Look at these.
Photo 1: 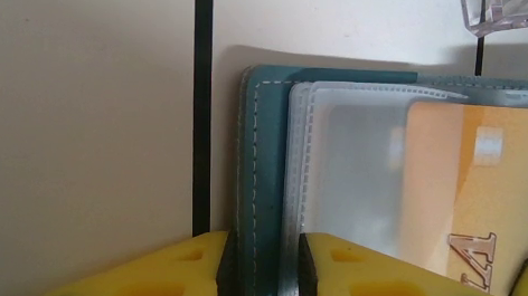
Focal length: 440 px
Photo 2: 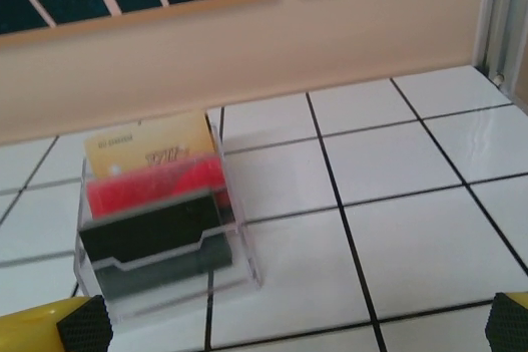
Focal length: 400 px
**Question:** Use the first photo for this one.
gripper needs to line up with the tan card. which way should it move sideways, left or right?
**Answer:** right

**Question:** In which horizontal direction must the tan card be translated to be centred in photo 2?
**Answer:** right

